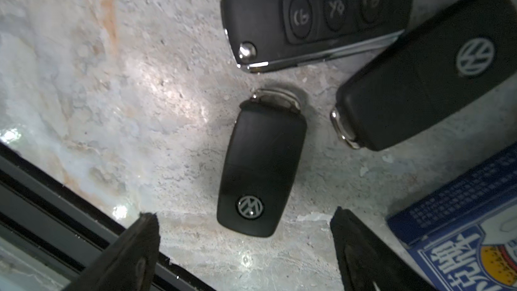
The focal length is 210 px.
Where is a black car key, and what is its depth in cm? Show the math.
Pixel: (463, 52)
Edge pixels: (404, 36), (453, 112)
Span in the image = √((453 - 404)² + (112 - 36)²) = 90 px
Real span ≈ 3.6 cm
Distance from the camera = focal length · real span / span in the image = 210 · 3.6 / 90 = 8.4 cm
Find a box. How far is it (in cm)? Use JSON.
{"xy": [471, 232], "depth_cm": 9.5}
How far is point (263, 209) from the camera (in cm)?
10.4
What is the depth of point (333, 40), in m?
0.09
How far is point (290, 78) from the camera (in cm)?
10.7
